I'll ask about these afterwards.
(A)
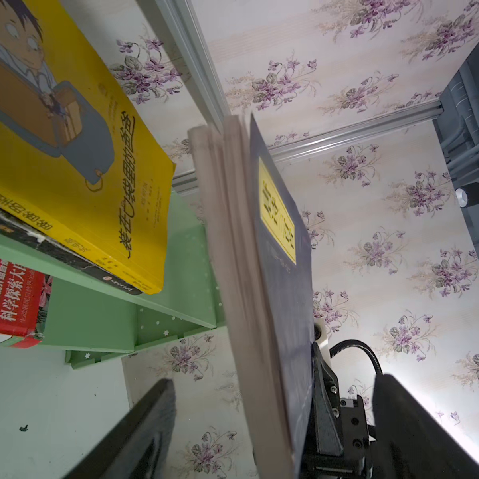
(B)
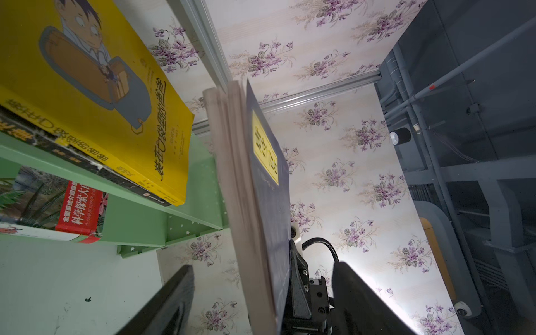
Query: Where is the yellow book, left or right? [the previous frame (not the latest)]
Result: left
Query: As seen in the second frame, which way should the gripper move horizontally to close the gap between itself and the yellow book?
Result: left
